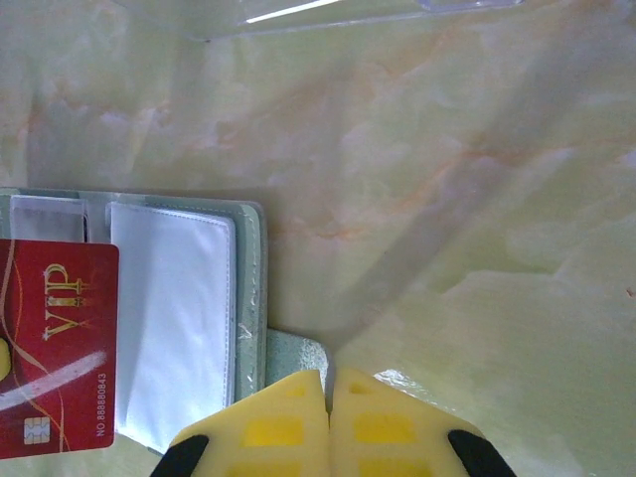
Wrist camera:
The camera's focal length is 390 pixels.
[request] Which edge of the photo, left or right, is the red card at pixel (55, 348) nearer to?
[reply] left
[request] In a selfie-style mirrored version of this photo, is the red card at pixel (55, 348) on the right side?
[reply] yes
